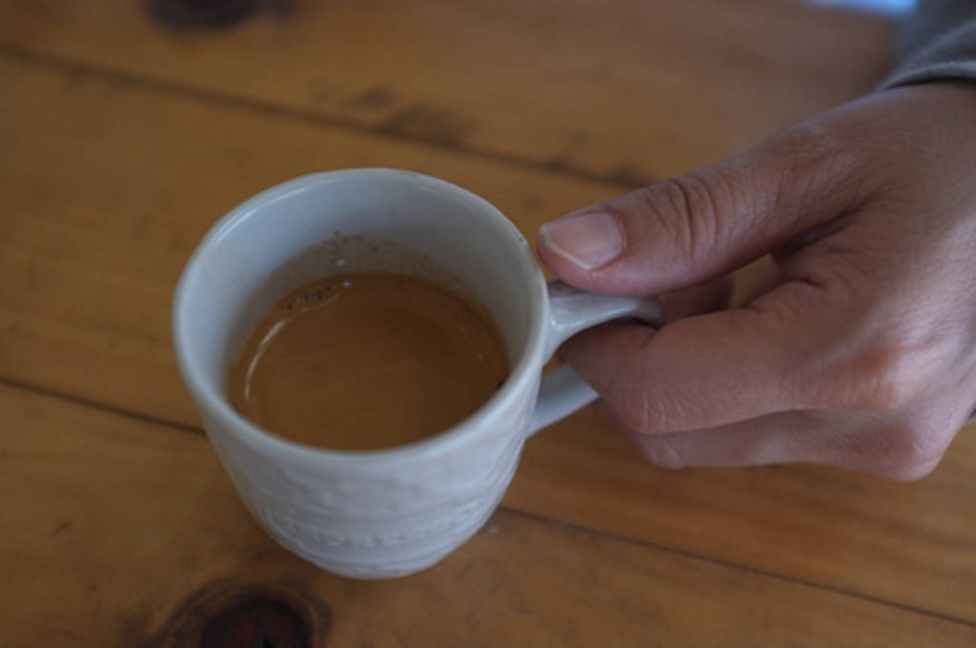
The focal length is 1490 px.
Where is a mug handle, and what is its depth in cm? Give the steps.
Position in the image: (568, 325)
Opposite edges: (530, 433), (607, 294)
Apparent size = sqrt((607 - 530)**2 + (433 - 294)**2) = 159 px
Physical size ~ 3.6 cm
Distance from the camera = focal length * physical size / apparent size = 1490 * 3.6 / 159 = 33.7 cm
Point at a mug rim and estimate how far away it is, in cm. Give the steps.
Position in the image: (348, 456)
Opposite edges: (175, 335), (547, 318)
Apparent size = sqrt((547 - 175)**2 + (335 - 318)**2) = 372 px
Physical size ~ 7.6 cm
Distance from the camera = focal length * physical size / apparent size = 1490 * 7.6 / 372 = 30.4 cm
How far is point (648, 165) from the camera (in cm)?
43.9
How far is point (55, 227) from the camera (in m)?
0.41
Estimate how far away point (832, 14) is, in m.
0.48
